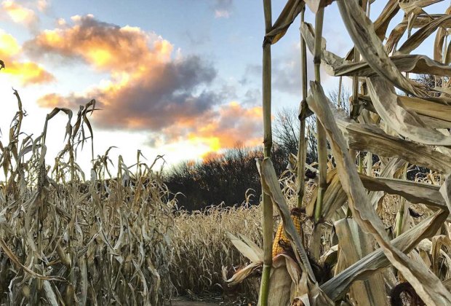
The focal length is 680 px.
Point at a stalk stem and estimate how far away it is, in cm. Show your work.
Position in the image: (319, 126)
Edge pixels: (319, 9), (319, 218)
Span in the image = 218 − 9 = 209 px
True span ≈ 49.5 cm
Distance = focal length × true span ÷ span in the image = 680 × 49.5 ÷ 209 = 161.1 cm
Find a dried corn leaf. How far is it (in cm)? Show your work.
Position in the image: (380, 259)
Edge pixels: (325, 292), (446, 215)
Span in the image = √((446 − 325)² + (292 − 215)²) = 143 px
True span ≈ 34.0 cm
Distance = focal length × true span ÷ span in the image = 680 × 34.0 ÷ 143 = 161.7 cm
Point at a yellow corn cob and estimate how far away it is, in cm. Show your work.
Position in the image: (282, 232)
Edge pixels: (273, 256), (299, 210)
Span in the image = √((299 − 273)² + (256 − 210)²) = 53 px
True span ≈ 13.4 cm
Distance = focal length × true span ÷ span in the image = 680 × 13.4 ÷ 53 = 171.9 cm
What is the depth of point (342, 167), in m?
1.502
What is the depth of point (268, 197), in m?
1.542
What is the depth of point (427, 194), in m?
1.687
